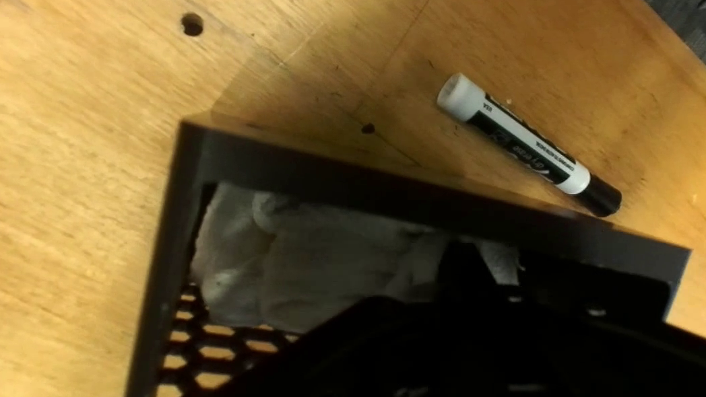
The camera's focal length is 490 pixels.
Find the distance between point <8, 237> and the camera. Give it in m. 0.21 meters
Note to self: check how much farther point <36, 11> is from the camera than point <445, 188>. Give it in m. 0.09 meters
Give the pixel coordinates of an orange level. Can't see any orange level
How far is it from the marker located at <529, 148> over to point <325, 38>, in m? 0.11 meters
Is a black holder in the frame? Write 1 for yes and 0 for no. 1
